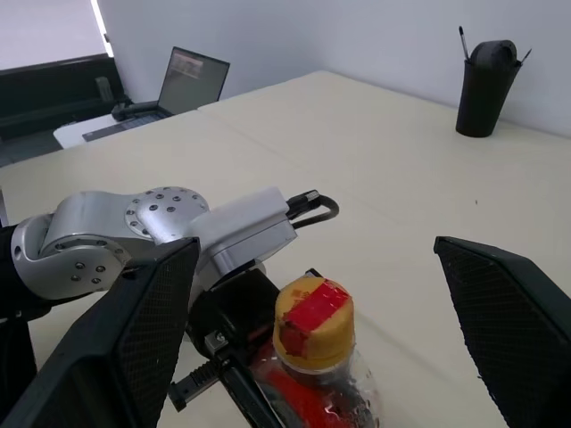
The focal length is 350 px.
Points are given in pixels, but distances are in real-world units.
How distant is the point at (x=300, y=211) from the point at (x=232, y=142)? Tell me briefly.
Roughly 46.3 cm.

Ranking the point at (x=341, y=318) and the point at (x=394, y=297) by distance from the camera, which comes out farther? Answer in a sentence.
The point at (x=394, y=297) is farther.

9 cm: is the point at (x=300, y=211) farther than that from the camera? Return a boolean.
True

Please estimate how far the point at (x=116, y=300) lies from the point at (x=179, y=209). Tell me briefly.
Around 16.0 cm, point to point.

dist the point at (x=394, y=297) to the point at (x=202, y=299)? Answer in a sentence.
It comes to 20.8 cm.

